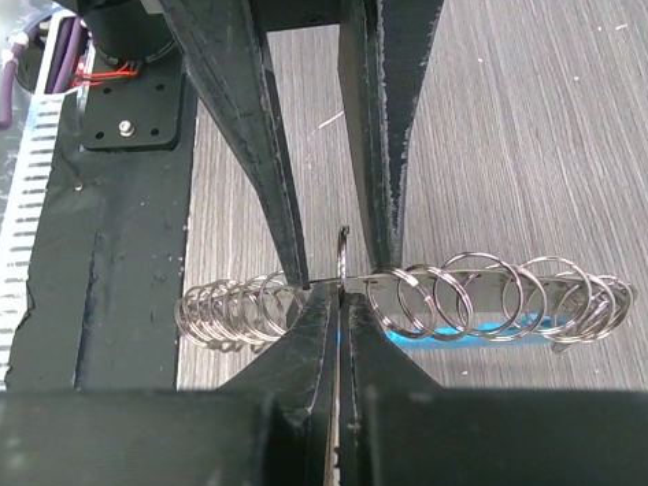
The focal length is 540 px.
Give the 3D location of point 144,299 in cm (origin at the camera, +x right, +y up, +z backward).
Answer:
(-11.3, -3.5, -34.4)

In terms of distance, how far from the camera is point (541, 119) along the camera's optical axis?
0.377 m

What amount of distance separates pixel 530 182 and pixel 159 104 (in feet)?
0.885

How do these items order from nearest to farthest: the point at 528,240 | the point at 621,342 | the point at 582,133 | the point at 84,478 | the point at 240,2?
the point at 84,478, the point at 240,2, the point at 621,342, the point at 528,240, the point at 582,133

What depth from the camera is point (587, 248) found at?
0.337m

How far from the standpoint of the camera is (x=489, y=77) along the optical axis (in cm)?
39.5

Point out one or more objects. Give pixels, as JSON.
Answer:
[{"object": "rings", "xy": [484, 301]}]

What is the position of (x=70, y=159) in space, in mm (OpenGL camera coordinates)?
(-180, 60, -388)

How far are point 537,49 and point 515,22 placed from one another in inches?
1.24

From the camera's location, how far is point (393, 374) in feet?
0.280

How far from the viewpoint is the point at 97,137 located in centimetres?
39.1

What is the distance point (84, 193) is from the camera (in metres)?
0.375

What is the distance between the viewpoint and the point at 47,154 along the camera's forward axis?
39.2 centimetres

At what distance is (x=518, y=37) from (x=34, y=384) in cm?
41.4

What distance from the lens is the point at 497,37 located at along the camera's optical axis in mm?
409

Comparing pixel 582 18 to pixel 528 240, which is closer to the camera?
pixel 528 240

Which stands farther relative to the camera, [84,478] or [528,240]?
[528,240]
